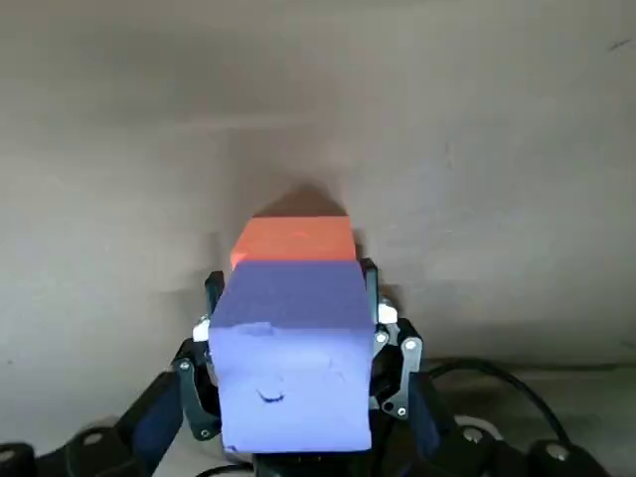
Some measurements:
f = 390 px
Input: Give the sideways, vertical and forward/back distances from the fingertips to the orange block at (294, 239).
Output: 5 millimeters to the left; 49 millimeters up; 53 millimeters forward.
